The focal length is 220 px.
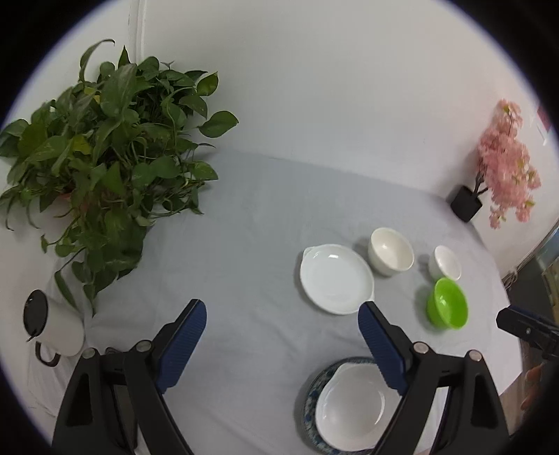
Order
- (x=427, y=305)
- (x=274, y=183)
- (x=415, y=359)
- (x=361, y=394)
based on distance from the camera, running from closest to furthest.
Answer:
1. (x=415, y=359)
2. (x=361, y=394)
3. (x=427, y=305)
4. (x=274, y=183)

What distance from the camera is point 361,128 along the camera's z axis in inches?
21.74

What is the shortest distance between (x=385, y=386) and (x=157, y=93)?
769 millimetres

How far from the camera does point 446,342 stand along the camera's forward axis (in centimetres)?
32.4

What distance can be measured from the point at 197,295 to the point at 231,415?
19.8 cm

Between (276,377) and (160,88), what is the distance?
63.1 centimetres

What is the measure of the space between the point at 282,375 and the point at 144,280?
27.7 centimetres

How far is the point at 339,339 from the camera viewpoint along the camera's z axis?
31.7 cm

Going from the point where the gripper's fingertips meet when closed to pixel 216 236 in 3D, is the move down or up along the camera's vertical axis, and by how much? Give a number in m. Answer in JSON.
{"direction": "up", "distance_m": 0.046}

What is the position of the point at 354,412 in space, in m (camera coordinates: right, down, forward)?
(0.114, 0.258, 0.237)

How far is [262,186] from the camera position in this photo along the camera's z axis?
53.7cm

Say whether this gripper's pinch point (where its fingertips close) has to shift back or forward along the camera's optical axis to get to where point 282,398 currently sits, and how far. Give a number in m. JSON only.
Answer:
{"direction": "forward", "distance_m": 0.117}

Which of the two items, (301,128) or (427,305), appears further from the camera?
(301,128)

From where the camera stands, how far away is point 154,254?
36.2 centimetres

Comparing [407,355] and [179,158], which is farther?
[179,158]

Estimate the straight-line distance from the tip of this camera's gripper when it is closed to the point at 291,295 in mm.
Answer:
235

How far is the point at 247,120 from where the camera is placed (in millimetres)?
547

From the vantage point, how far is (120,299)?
291mm

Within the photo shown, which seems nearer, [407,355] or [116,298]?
[407,355]

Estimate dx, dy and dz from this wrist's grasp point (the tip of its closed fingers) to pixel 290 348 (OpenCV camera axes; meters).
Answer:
(0.016, 0.126, 0.168)

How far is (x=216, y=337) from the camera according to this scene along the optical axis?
0.958 feet

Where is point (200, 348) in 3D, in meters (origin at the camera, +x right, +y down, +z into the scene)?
(-0.116, 0.156, 0.276)

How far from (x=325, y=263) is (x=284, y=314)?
0.444 feet

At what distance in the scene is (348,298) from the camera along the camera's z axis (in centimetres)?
36.8

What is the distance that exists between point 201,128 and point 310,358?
533 millimetres

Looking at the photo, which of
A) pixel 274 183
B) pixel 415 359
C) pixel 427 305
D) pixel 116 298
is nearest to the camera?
pixel 415 359

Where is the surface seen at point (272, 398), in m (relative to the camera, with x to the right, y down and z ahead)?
(-0.009, 0.219, 0.245)
